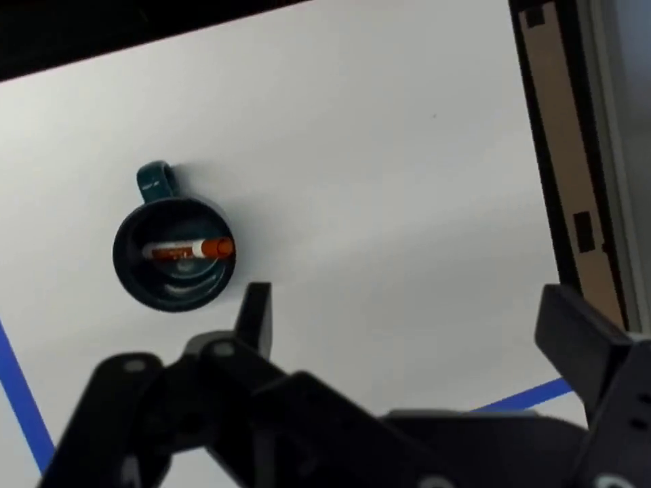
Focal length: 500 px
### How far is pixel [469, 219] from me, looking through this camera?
23 in or so.

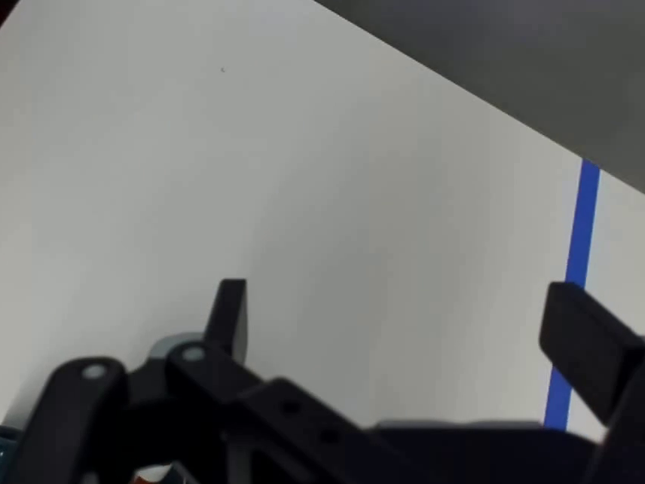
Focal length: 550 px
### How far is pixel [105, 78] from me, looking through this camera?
15 in or so.

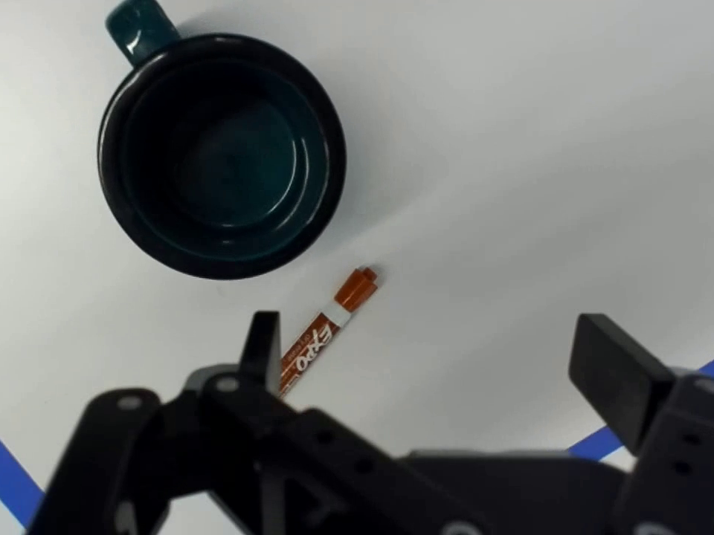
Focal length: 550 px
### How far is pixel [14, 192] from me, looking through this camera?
12 in or so.

